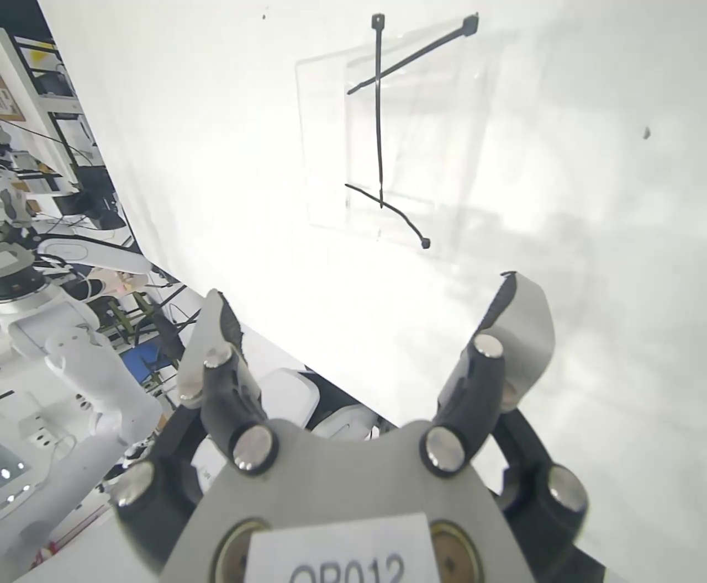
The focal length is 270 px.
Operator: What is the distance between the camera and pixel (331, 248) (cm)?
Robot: 23.7 centimeters
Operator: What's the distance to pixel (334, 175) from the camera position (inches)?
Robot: 8.0 inches
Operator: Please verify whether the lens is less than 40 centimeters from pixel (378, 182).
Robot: yes
